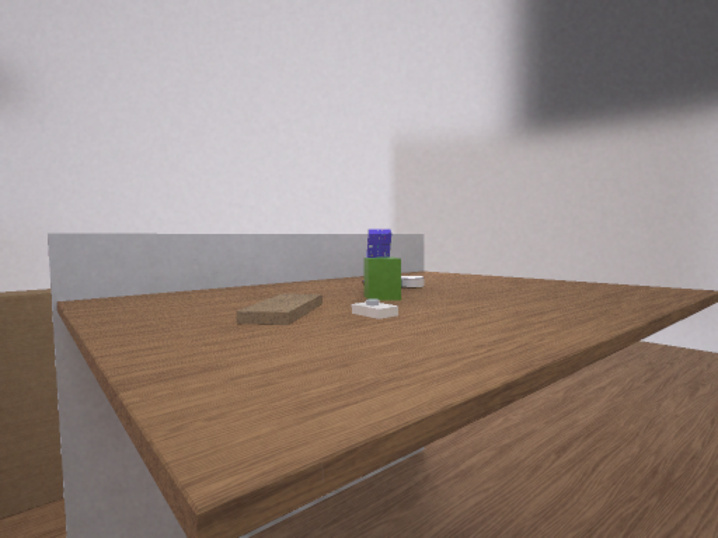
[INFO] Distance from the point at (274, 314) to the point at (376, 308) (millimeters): 205
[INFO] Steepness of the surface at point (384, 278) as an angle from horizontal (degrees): 90
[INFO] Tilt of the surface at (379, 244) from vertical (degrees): 30
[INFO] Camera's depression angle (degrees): 4
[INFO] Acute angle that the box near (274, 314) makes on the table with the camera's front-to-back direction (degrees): 9
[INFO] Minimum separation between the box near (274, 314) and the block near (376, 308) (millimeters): 96
